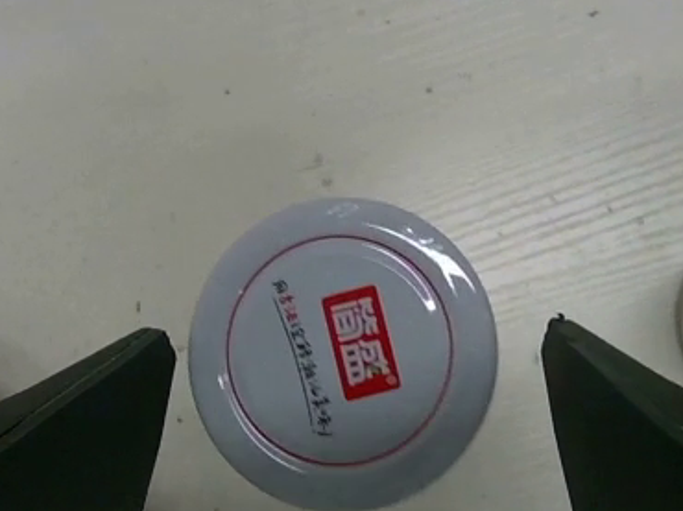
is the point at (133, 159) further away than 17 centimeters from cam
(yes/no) yes
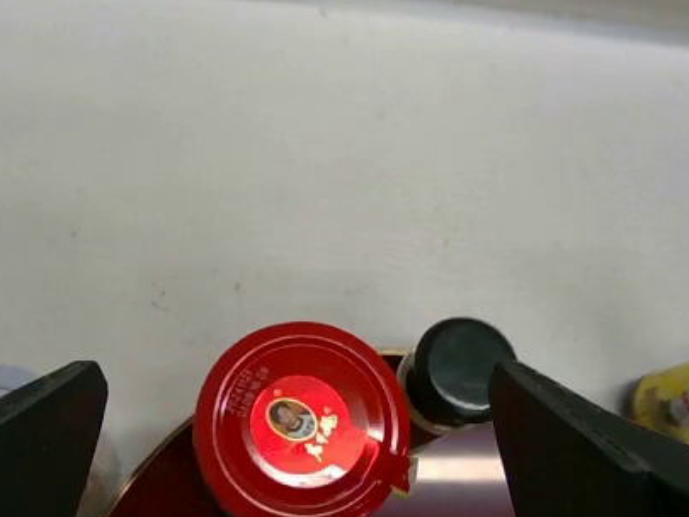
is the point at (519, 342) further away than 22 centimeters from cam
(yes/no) yes
